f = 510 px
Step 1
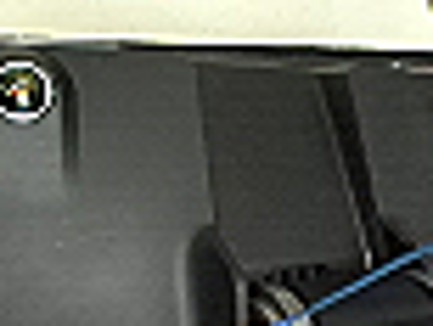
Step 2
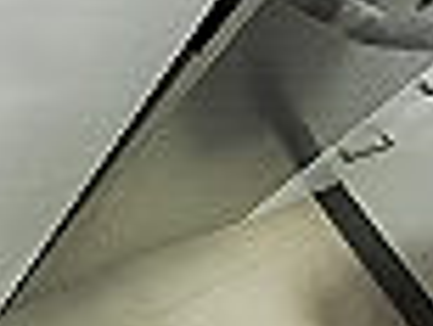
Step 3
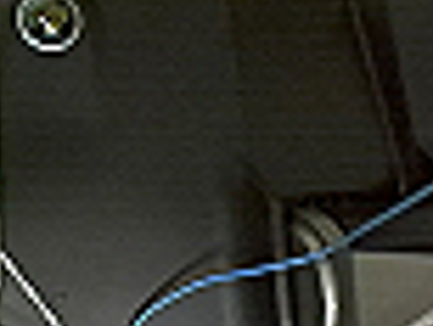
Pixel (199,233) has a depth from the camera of 440 mm.
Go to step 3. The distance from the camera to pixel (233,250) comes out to 441 mm.
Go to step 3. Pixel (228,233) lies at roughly 444 mm from the camera.
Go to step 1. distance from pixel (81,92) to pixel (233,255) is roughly 214 mm
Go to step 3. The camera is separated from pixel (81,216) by 422 mm.
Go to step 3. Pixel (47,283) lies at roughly 406 mm from the camera.
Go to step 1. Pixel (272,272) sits 514 mm from the camera.
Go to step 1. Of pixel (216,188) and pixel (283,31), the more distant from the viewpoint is pixel (283,31).
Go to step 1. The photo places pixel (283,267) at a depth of 524 mm.
